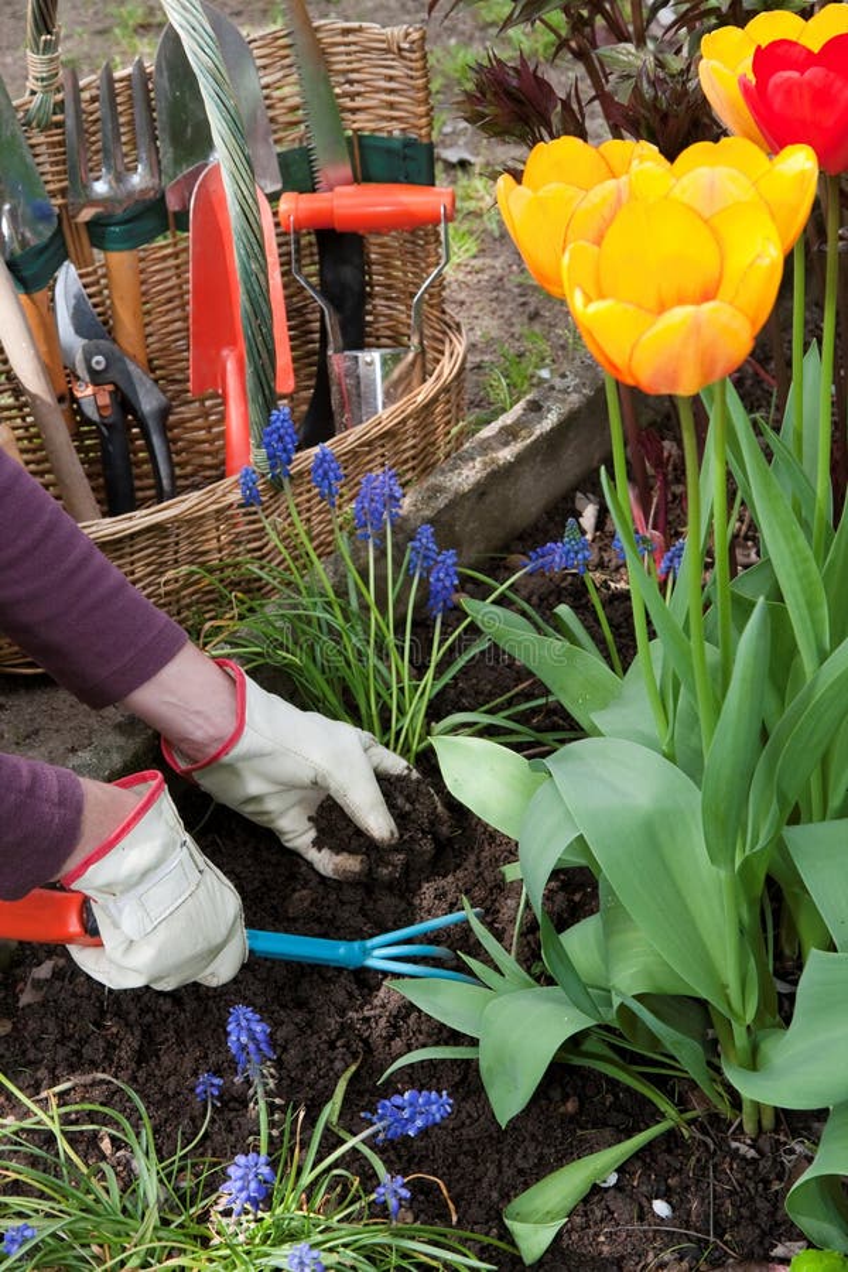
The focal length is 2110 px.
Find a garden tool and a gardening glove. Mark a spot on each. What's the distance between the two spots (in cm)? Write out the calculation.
Garden tool: pixel (226, 313), depth ~ 162.6 cm
Gardening glove: pixel (296, 775), depth ~ 140.2 cm
Offset across the image ~ 34.8 cm
Depth offset = 162.6 - 140.2 = 22.4 cm
Straight-line distance = sqrt(offset across the image**2 + depth offset**2) = sqrt(34.8**2 + 22.4**2) = 41.4 cm
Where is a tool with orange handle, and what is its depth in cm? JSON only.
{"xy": [366, 216], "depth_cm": 164.3}
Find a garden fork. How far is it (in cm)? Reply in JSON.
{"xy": [115, 191], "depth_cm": 163.0}
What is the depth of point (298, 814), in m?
1.44
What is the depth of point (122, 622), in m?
1.36
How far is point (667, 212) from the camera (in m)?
0.99
